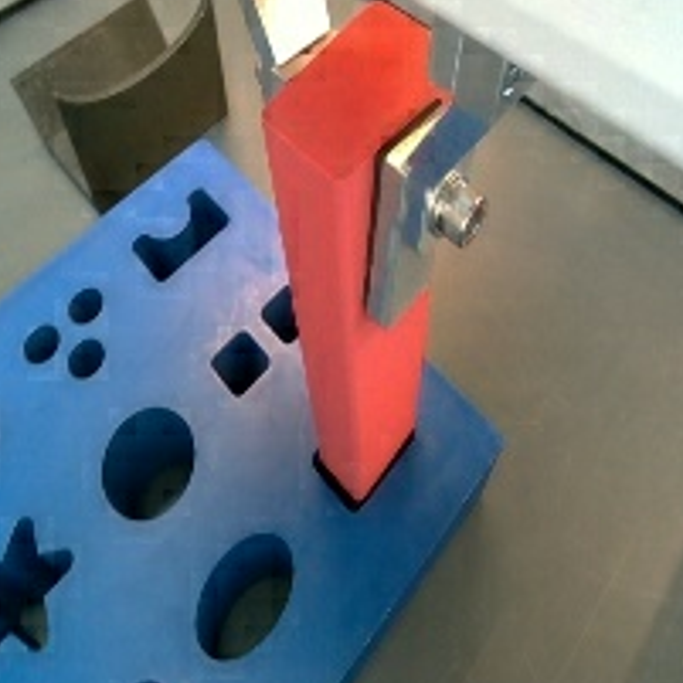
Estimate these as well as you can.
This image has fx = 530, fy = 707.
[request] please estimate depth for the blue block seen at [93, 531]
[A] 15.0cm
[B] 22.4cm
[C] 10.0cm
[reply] [B] 22.4cm
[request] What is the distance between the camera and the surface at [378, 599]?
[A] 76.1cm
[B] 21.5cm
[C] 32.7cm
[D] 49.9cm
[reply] [B] 21.5cm
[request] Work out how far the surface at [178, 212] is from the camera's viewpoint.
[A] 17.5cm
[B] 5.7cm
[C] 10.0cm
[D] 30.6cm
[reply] [D] 30.6cm
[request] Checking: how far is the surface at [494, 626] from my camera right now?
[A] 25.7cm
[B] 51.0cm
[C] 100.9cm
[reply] [A] 25.7cm
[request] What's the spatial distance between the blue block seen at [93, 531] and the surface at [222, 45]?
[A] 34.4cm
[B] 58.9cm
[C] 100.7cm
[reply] [A] 34.4cm
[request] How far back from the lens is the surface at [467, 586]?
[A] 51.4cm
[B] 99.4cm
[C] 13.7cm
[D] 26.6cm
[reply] [D] 26.6cm
